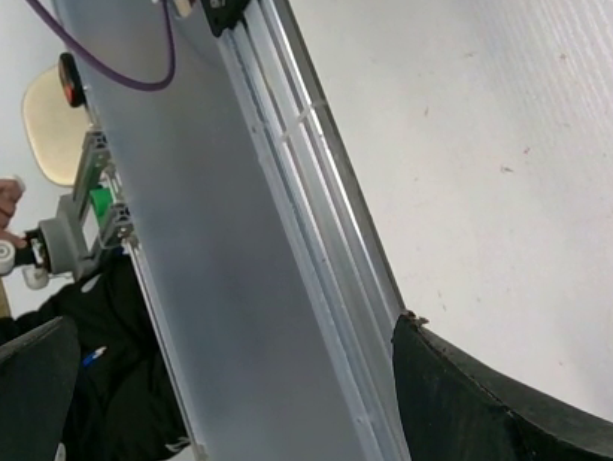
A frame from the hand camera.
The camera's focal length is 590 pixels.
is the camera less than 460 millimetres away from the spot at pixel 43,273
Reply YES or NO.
NO
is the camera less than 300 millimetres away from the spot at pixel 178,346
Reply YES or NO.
NO
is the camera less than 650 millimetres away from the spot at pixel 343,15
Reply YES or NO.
YES
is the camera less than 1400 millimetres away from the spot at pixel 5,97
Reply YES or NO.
NO
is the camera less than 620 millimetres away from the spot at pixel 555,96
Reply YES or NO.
YES
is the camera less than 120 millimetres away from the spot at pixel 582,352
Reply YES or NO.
NO
